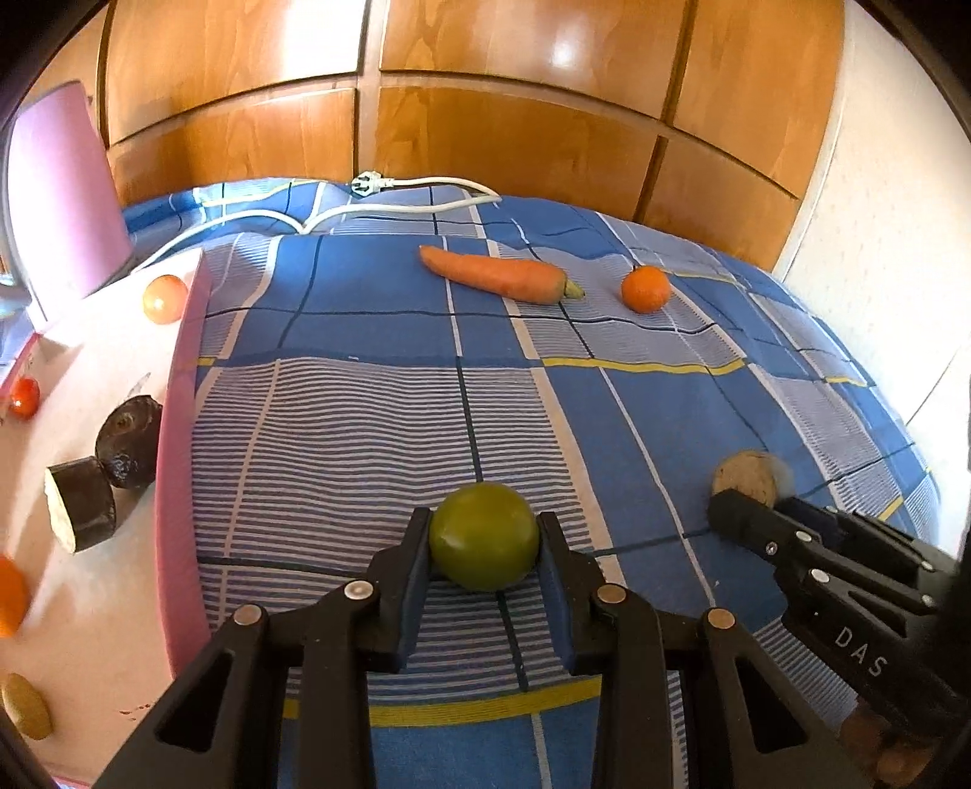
Query: How wide is the green round fruit @ (483, 535), for grasping purposes? Give it in centimetres. Digits only.
Result: 3.2
Query: distance from camera to the green round fruit @ (483, 535)? Give it in centimetres. Digits only.
Result: 9.9
